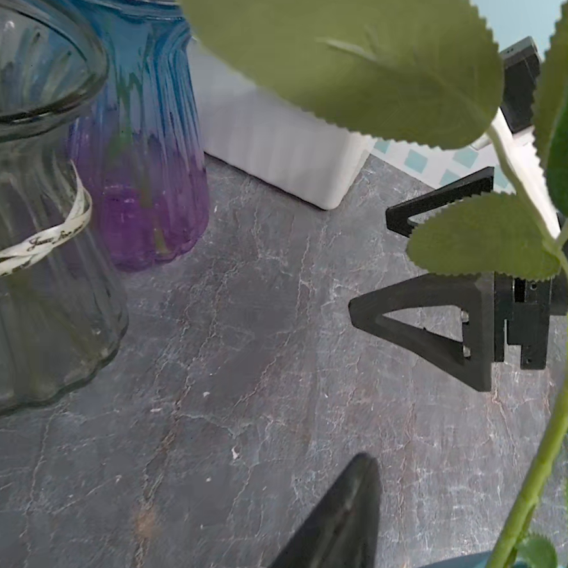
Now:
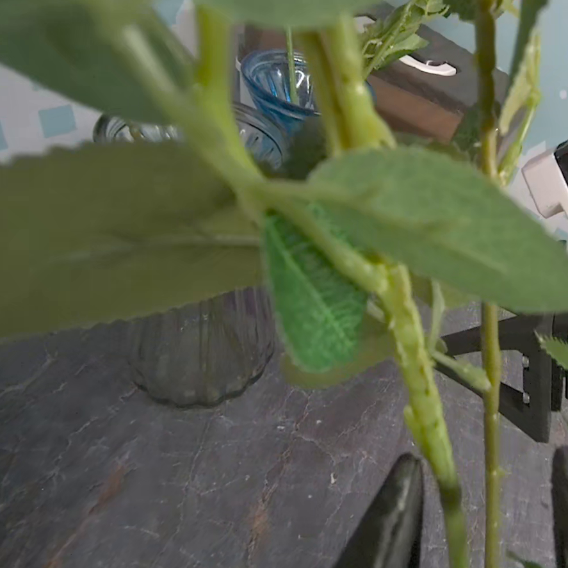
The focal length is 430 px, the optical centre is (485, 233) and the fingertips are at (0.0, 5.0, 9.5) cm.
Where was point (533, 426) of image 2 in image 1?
[475, 376]
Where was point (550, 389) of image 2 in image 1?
[492, 341]
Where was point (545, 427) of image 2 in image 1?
[487, 376]
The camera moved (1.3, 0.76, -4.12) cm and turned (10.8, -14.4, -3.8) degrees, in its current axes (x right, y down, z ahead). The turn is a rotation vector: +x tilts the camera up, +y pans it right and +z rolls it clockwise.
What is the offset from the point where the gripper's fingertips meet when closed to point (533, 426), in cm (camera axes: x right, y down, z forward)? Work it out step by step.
In image 1: (475, 376)
Lens distortion: small, but non-square pixels can throw off triangulation
Depth ~ 23.4 cm
Right of the camera ~ 2.6 cm
Down from the camera ~ 9.9 cm
Offset = (right, down, depth) - fingertips = (2.6, 9.9, 23.4) - (0.0, 5.0, 9.5) = (2.6, 4.9, 13.9) cm
Would the fingertips close on that exact spot? no
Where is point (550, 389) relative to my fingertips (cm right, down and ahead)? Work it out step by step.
In image 1: (492, 341)
Lens distortion: small, but non-square pixels can throw off triangulation
Depth ~ 22.4 cm
Right of the camera ~ 3.4 cm
Down from the camera ~ 7.6 cm
Offset = (right, down, depth) - fingertips = (3.4, 7.6, 22.4) - (0.0, 5.0, 9.5) = (3.4, 2.6, 12.9) cm
Would the fingertips close on that exact spot? no
